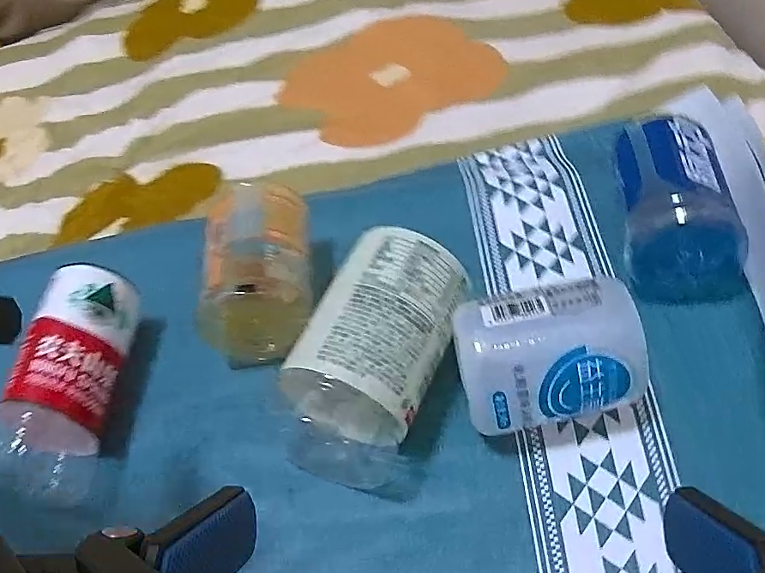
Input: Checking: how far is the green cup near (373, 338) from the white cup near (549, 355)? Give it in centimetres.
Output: Straight line: 7.0 cm.
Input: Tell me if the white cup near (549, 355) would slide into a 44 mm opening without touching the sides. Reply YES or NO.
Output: NO
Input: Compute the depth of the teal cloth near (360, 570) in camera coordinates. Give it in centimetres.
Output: Estimated at 26.0 cm.
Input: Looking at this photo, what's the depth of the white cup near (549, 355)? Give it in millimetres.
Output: That's 246 mm.
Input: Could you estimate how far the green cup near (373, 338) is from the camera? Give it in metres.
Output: The camera is 0.254 m from the green cup near (373, 338).
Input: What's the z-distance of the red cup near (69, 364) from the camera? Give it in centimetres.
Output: The red cup near (69, 364) sits about 27.1 cm away.
